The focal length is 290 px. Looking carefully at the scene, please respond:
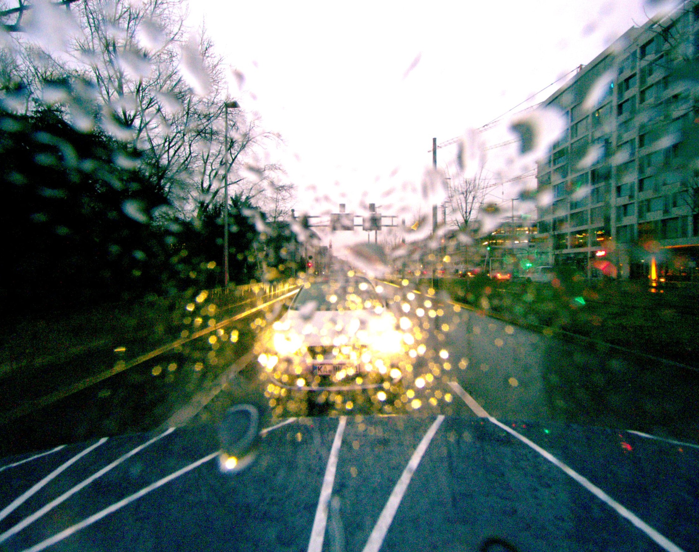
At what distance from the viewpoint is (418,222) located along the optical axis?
23456 mm

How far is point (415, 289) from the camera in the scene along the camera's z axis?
19.9 metres

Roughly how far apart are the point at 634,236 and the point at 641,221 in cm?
196

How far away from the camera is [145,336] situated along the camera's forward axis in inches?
257

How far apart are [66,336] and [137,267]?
385cm

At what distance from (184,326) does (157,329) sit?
1.19 metres

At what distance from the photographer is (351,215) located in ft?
94.9

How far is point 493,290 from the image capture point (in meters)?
18.2

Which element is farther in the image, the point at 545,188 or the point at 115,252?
the point at 545,188

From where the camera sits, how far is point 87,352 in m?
5.04

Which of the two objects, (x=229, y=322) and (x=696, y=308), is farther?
(x=696, y=308)

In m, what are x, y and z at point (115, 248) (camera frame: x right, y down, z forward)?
(-6.12, -0.73, 7.38)

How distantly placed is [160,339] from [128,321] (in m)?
0.99

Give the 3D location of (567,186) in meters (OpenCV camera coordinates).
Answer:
(39.22, -16.18, 52.03)

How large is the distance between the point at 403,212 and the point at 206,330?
2403cm

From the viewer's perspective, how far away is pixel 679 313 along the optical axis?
914 cm

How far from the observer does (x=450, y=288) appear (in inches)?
834

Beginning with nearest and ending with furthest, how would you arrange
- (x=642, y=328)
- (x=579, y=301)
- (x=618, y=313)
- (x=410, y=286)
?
1. (x=642, y=328)
2. (x=618, y=313)
3. (x=579, y=301)
4. (x=410, y=286)

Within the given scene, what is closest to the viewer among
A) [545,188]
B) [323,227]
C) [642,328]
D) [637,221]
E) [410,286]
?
[642,328]

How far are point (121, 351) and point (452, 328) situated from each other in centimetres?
769

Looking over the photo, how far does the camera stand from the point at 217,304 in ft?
33.6

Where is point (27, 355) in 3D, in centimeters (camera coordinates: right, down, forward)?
(-467, 115, 410)
